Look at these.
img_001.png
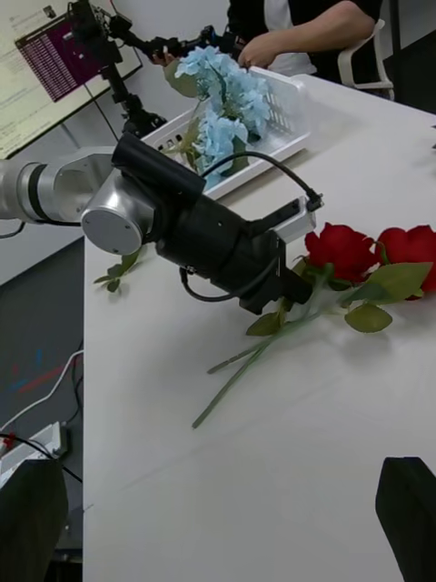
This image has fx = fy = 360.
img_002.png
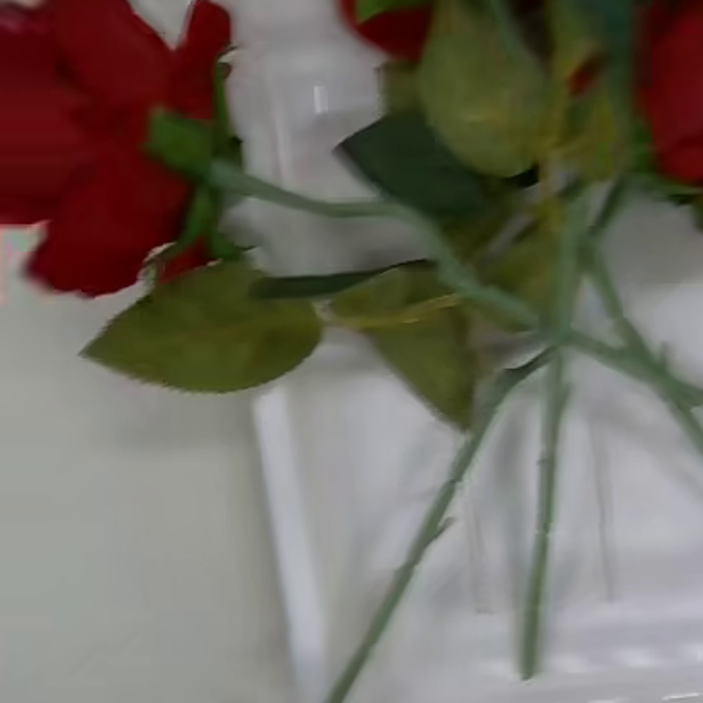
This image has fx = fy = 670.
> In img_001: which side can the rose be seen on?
right
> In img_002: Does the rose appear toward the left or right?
left
